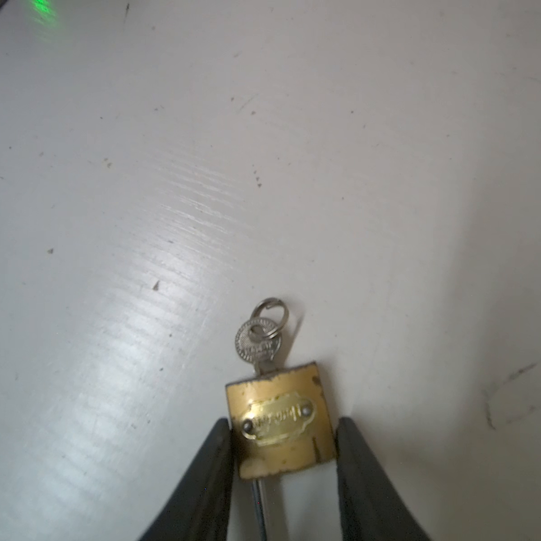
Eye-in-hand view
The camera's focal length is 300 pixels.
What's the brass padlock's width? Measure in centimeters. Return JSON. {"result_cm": 2.9}
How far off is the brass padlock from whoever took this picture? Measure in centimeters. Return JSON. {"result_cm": 9.1}
